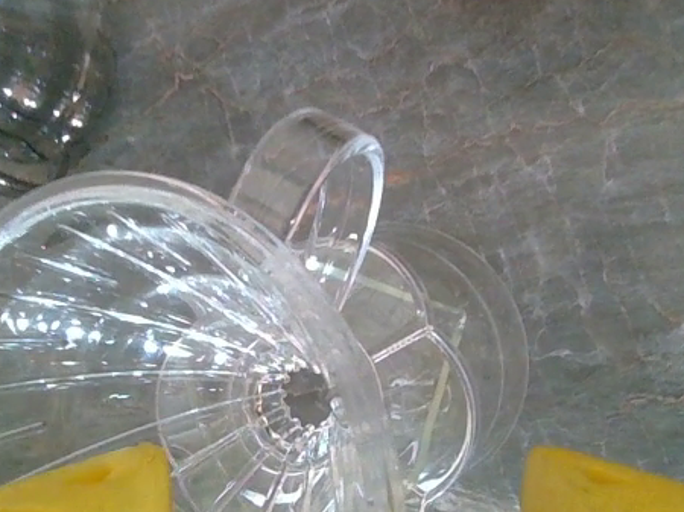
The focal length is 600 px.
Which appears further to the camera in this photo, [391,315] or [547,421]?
[391,315]

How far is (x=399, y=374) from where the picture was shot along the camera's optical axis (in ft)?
0.836

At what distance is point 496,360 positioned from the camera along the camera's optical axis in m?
0.241

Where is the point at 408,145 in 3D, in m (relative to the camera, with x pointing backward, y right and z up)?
(-0.258, 0.029, 0.048)

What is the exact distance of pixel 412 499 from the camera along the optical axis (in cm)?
25.4

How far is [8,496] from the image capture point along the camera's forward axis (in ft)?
0.240

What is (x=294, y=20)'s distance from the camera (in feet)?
0.923

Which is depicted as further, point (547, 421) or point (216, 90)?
point (216, 90)

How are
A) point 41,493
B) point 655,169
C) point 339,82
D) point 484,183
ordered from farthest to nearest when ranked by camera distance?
point 339,82
point 484,183
point 655,169
point 41,493

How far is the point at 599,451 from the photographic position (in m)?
0.225

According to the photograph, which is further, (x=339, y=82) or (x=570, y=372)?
(x=339, y=82)

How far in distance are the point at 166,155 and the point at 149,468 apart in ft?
0.817

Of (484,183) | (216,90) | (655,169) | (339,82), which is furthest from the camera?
(216,90)

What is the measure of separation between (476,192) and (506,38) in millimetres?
64

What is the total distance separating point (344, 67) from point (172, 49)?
0.101m

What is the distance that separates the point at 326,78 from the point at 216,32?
0.069 m

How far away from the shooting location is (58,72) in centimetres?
28.9

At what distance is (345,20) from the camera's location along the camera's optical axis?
271mm

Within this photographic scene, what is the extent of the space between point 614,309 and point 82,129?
0.270 meters

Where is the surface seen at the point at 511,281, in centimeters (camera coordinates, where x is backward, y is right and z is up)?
(-23.9, 6.8, -1.0)

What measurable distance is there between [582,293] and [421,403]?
79 millimetres

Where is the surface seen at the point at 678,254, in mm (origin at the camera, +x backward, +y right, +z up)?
(-215, 123, 1)

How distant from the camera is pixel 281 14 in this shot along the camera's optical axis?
28.4 centimetres
